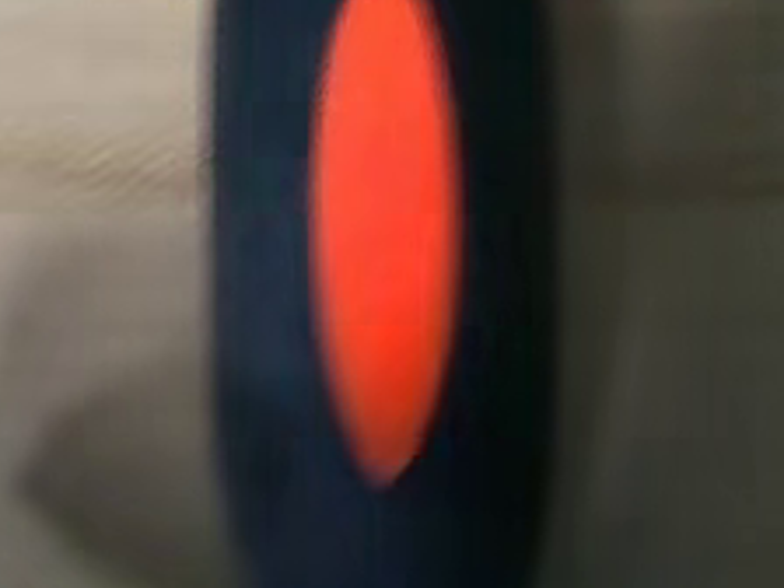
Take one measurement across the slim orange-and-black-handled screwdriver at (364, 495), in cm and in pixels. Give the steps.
Physical span ≈ 2.3 cm
Endpoints: (225, 495), (544, 495)
Span in the image = 544 − 225 = 319 px
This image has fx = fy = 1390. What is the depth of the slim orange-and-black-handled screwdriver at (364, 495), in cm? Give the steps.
Distance from the camera = focal length × physical span ÷ span in the image = 1390 × 2.3 ÷ 319 = 10.0 cm
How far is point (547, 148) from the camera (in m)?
0.099
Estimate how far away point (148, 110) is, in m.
0.113
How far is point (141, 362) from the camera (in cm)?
11.2
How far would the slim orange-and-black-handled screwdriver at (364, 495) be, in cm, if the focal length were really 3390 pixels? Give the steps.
Distance from the camera = focal length × physical span ÷ span in the image = 3390 × 2.3 ÷ 319 = 24.4 cm
